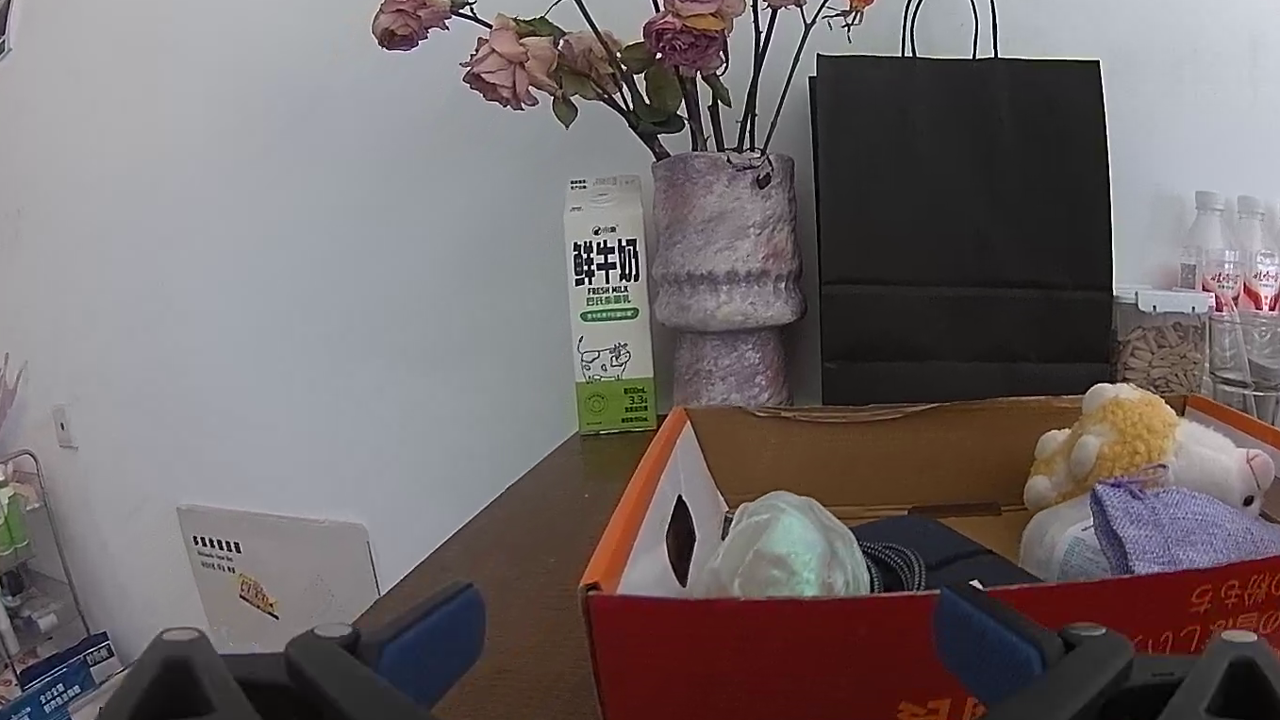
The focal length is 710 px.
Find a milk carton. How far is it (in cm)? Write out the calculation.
Location: (603, 214)
Edge pixels: (571, 306), (648, 301)
Apparent size = sqrt((648 - 571)^2 + (306 - 301)^2) = 77 px
Physical size: about 6.9 cm
Distance = focal length * physical size / apparent size = 710 * 6.9 / 77 = 63.6 cm
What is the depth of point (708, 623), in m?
0.182
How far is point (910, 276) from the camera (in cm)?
55.8
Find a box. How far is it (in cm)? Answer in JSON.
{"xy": [707, 687], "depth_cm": 18.9}
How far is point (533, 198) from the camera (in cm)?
70.4
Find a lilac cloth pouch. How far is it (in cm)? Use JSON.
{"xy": [1148, 529], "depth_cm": 22.5}
